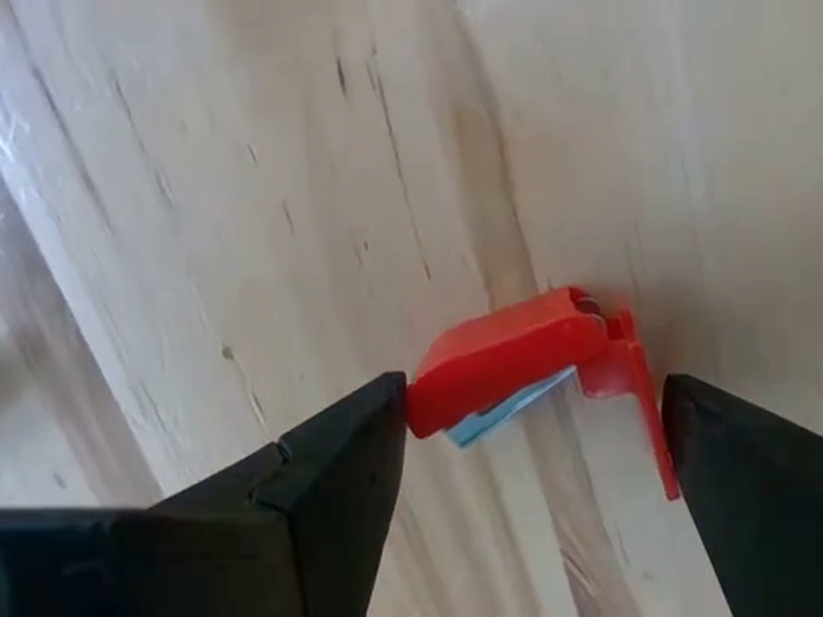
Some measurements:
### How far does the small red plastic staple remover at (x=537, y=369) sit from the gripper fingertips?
1.7 centimeters.

